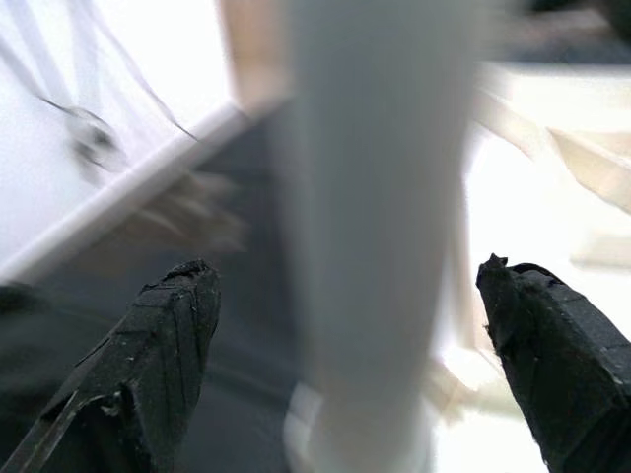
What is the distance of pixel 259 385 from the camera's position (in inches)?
8.31

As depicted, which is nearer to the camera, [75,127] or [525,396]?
[525,396]

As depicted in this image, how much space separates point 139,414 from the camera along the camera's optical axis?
0.06 metres

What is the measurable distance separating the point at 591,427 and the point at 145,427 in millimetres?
72

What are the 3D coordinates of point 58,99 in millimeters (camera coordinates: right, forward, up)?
(-499, 761, 255)

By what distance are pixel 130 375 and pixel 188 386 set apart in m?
0.02

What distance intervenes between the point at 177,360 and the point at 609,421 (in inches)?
2.92

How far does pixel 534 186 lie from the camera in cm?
34.5

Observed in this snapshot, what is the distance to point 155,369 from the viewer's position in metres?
0.07

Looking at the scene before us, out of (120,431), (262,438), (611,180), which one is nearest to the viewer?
(120,431)

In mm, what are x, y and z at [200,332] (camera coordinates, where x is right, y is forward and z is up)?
(-26, 88, -23)

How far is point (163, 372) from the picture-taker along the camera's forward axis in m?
0.07

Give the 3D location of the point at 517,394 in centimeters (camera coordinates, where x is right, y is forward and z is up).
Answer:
(4.2, 8.2, -3.5)

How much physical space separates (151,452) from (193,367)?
0.069 ft

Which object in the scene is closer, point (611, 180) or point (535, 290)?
point (535, 290)

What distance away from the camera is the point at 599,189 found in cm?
33.5

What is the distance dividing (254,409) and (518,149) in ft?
1.16

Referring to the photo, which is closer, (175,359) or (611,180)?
(175,359)

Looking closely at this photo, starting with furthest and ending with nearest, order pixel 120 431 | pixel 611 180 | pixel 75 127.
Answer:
pixel 75 127
pixel 611 180
pixel 120 431

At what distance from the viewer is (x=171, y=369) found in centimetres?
7.3

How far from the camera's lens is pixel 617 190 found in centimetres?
33.4

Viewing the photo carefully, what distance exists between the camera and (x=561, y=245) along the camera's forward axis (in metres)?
0.28

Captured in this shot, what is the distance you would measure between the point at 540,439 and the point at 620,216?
11.82 inches
